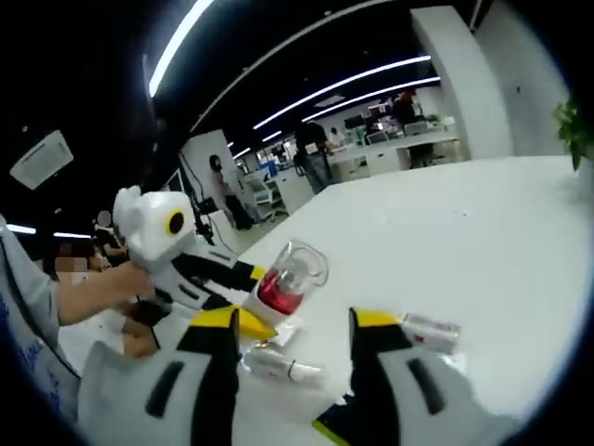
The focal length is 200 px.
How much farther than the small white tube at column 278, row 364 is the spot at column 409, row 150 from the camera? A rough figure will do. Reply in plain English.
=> 218 centimeters farther.
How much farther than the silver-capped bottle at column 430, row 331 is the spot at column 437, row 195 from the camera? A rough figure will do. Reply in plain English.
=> 34 centimeters farther.
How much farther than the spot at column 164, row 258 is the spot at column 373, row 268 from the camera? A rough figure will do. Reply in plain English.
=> 20 centimeters farther.
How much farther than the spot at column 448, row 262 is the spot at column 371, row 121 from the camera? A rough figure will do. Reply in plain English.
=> 372 centimeters farther.
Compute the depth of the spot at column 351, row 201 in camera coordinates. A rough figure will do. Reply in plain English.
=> It's about 78 centimeters away.
